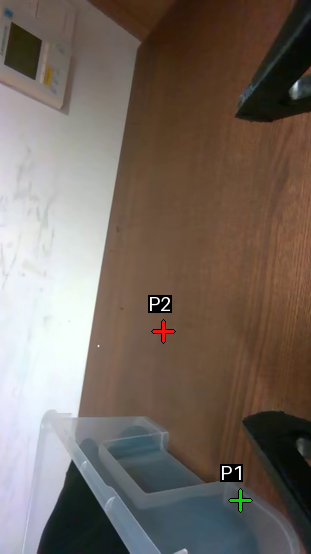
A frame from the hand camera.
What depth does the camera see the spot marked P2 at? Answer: 15.6 inches
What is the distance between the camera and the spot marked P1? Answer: 9.6 inches
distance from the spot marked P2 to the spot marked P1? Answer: 8.1 inches
